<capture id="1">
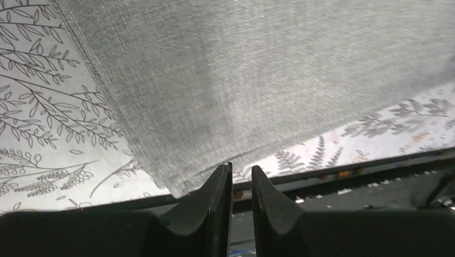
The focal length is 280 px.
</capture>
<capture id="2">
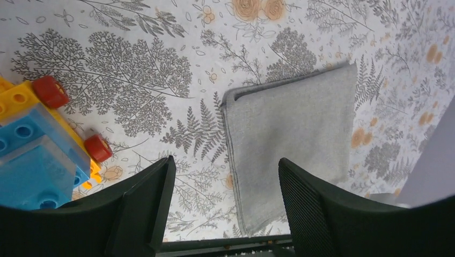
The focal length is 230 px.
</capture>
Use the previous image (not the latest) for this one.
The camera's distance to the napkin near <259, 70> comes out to fifteen centimetres.
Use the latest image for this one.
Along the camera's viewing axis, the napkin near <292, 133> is thirty-eight centimetres out.
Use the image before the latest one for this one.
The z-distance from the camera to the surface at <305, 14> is fourteen centimetres.
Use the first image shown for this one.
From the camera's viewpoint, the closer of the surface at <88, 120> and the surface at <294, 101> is the surface at <88, 120>.
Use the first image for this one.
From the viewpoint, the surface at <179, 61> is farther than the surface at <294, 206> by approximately five centimetres.
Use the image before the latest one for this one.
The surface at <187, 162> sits eighteen centimetres from the camera.
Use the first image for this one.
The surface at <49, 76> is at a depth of twelve centimetres.
